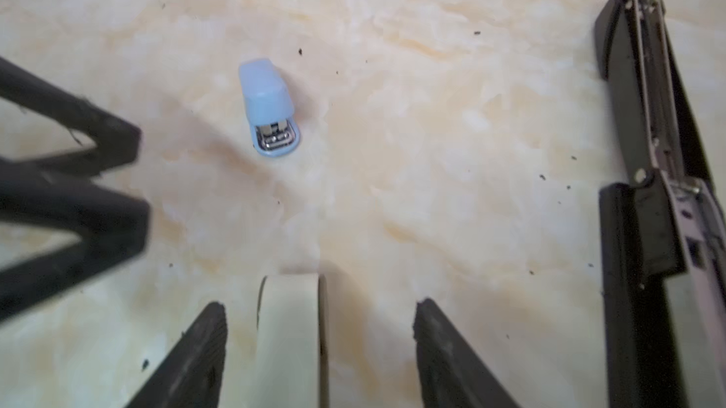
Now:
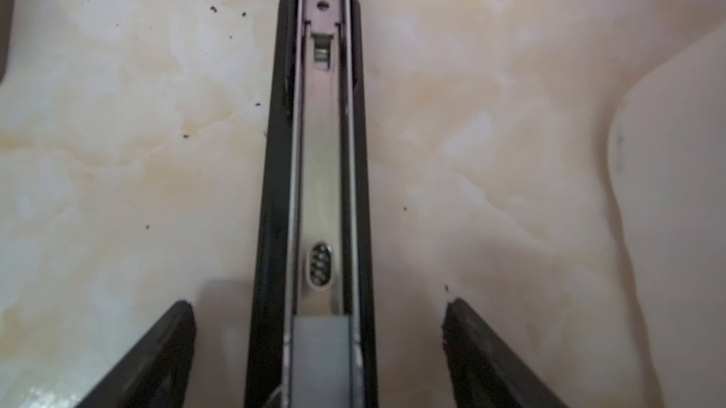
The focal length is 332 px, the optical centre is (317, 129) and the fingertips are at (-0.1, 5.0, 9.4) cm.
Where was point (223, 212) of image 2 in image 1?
[571, 349]
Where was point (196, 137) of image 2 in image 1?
[539, 276]
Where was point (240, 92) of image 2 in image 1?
[574, 250]
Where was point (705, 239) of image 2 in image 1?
out of view
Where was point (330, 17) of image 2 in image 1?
[696, 225]
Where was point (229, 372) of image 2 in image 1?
out of view
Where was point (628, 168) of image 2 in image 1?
out of view
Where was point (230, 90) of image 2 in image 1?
[564, 245]
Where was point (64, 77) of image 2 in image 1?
[436, 199]
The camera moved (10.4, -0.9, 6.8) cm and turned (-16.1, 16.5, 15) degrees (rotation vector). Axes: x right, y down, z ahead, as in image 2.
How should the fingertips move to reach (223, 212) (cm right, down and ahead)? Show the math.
In image 1: (571, 349)
Lens distortion: small
With the camera's turn undone = (571, 349) rotated by (16.1, -16.5, -15) degrees = (453, 169)
Shift in x = 453 − 223 = 230 px
Pixels from centre = 453 − 317 = 136 px
Depth = (focal length × move right − pixels from centre × move ahead) ÷ shift = (332 × 10.4 − 136 × 6.8) ÷ 230 = (3452.8 − 924.8) ÷ 230 = 2528 ÷ 230 = 11.0 cm
Right of the camera ≈ -3.1 cm
Down from the camera ≈ 2.6 cm
From the fingertips = (right, down, depth) − fingertips = (-3.1, 2.6, 11.0) − (-0.1, 5.0, 9.4) = (-3.0, -2.4, 1.6) cm
Is that point where the fingertips would close? no
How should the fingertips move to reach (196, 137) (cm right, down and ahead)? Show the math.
In image 1: (539, 276)
Lens distortion: small
With the camera's turn undone = (539, 276) rotated by (16.1, -16.5, -15) degrees = (426, 124)
Shift in x = 426 − 196 = 230 px
Pixels from centre = 426 − 317 = 109 px
Depth = (focal length × move right − pixels from centre × move ahead) ÷ shift = (332 × 10.4 − 109 × 6.8) ÷ 230 = (3452.8 − 741.2) ÷ 230 = 2711.6 ÷ 230 = 11.8 cm
Right of the camera = (x − centre x) × depth ÷ focal length = (196 − 317) × 11.8 ÷ 332 = -4.3 cm
Down from the camera = (y − centre y) × depth ÷ focal length = (137 − 129) × 11.8 ÷ 332 = 0.3 cm
From the fingertips = (right, down, depth) − fingertips = (-4.3, 0.3, 11.8) − (-0.1, 5.0, 9.4) = (-4.2, -4.7, 2.4) cm
Is that point where the fingertips would close? no
